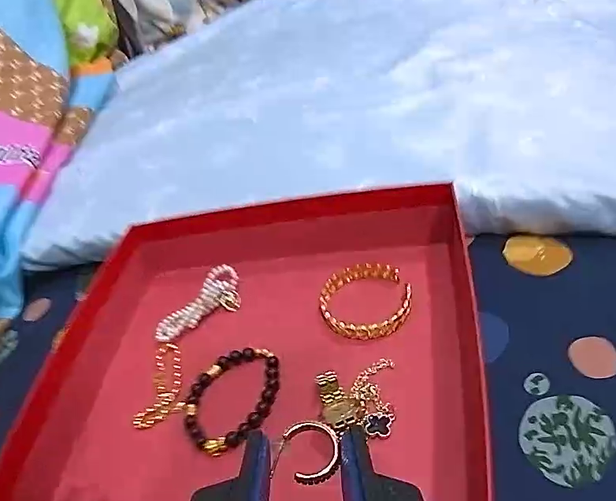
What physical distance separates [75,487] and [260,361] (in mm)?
136

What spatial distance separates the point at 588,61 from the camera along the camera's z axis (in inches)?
19.14

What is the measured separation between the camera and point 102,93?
27.51 inches

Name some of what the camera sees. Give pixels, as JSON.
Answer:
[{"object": "hoop", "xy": [314, 450]}]

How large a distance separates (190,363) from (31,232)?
0.843 feet

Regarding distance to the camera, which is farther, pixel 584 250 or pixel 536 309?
pixel 584 250

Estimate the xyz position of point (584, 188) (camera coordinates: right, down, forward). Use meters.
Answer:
(0.186, -0.048, 0.294)

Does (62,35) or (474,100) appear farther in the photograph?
(62,35)

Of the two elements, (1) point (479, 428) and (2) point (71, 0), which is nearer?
(1) point (479, 428)

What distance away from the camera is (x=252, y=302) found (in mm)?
326

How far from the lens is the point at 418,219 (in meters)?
0.32

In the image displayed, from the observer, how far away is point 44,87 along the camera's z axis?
58.5cm

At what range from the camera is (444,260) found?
314 millimetres

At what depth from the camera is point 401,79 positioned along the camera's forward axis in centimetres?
49.7

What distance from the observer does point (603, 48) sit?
52.2cm

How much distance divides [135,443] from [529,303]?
0.810 feet

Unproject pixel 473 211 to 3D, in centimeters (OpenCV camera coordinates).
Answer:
(11.0, -2.8, 31.6)

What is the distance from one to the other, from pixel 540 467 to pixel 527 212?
0.569 ft
